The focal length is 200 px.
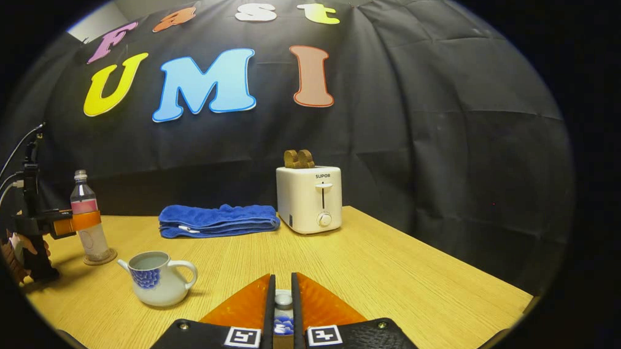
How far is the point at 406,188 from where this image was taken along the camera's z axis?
641 millimetres

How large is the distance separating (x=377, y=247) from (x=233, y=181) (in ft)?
1.55

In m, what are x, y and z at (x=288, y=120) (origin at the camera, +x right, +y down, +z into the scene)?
(-0.069, -0.210, 0.645)

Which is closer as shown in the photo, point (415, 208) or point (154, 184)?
point (154, 184)

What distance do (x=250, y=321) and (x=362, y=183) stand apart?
0.70 meters

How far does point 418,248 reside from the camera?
326mm

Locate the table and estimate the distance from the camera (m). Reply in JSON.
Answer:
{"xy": [378, 265], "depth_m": 0.275}

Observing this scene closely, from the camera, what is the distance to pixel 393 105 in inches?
26.39

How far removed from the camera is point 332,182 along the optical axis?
43.9 cm

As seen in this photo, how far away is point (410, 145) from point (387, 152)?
0.302 feet

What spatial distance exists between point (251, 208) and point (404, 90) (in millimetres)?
736

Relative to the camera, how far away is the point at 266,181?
62.9cm

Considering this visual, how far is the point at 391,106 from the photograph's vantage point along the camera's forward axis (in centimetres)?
67.4

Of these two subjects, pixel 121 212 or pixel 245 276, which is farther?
pixel 121 212

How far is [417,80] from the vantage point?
587 mm

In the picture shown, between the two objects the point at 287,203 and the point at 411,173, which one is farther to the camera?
the point at 411,173

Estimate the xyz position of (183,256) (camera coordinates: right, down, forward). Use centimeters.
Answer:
(-23.8, 17.3, 28.3)

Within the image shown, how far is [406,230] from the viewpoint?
62.8cm
